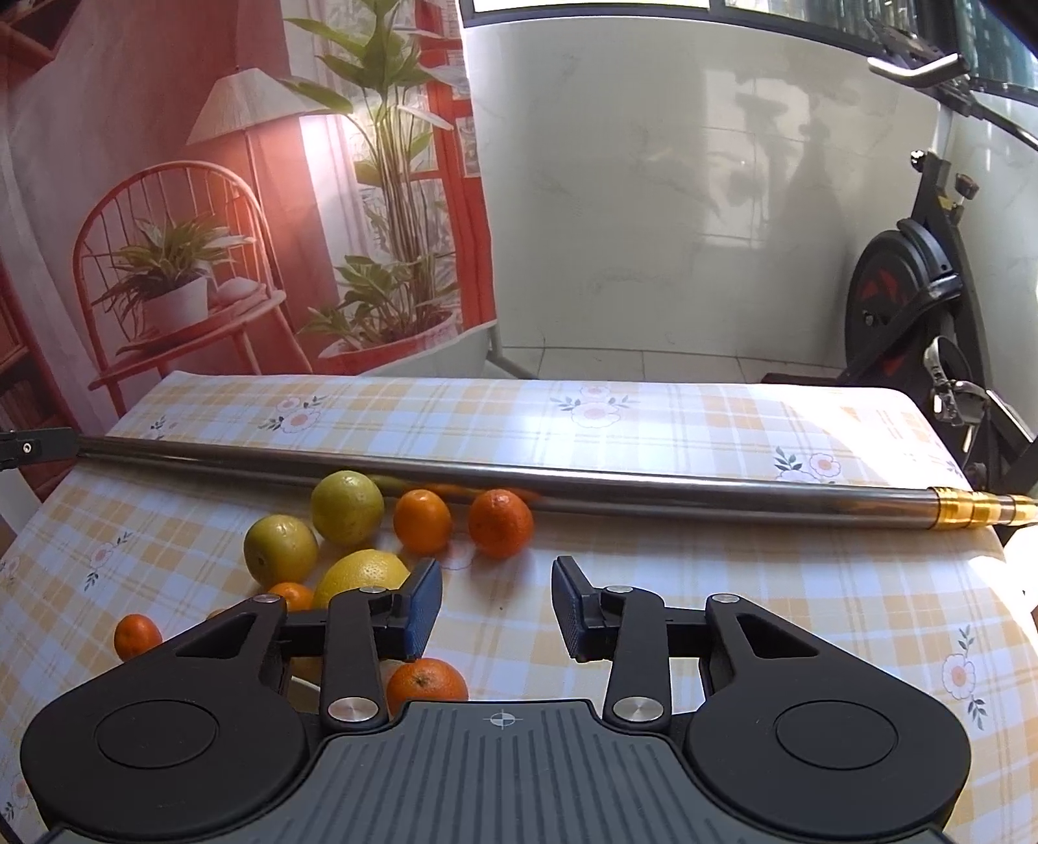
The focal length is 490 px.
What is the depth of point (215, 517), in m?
0.34
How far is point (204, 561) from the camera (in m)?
0.31
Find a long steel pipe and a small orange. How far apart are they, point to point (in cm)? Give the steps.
Long steel pipe: pixel (560, 491), depth: about 29.6 cm
Small orange: pixel (138, 634), depth: about 22.7 cm
Difference across the image: about 27.8 cm
Depth difference = 29.6 - 22.7 = 6.9 cm
Distance = sqrt(difference across the image^2 + depth difference^2) = sqrt(27.8^2 + 6.9^2) = 28.6 cm
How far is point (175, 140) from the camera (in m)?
0.60
